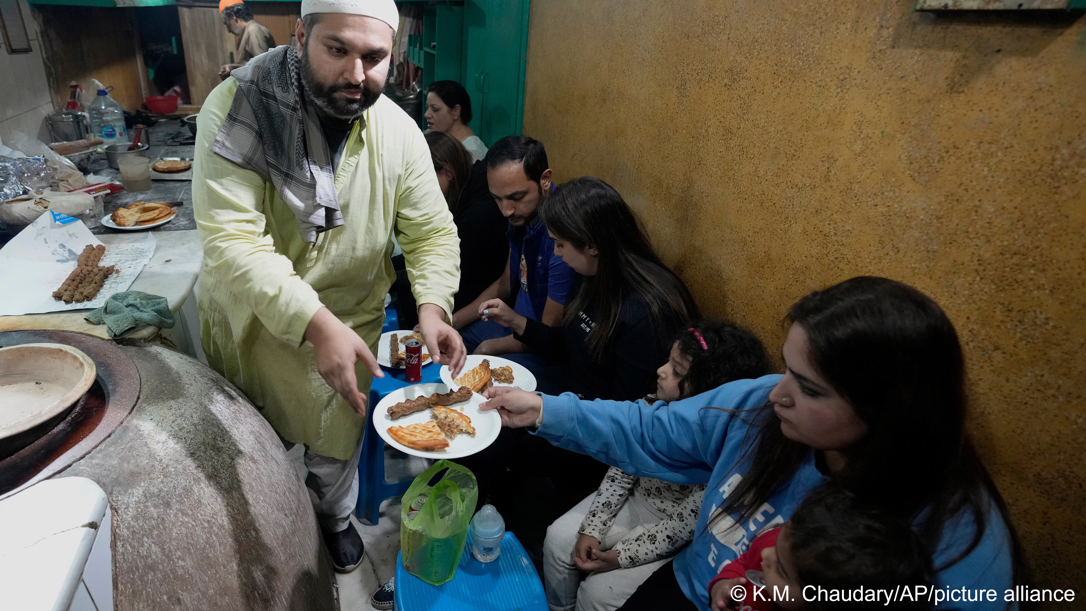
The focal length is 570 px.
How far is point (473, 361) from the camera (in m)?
2.373
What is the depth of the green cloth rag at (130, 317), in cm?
189.1
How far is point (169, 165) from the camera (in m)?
3.928
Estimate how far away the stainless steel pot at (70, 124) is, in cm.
425.8
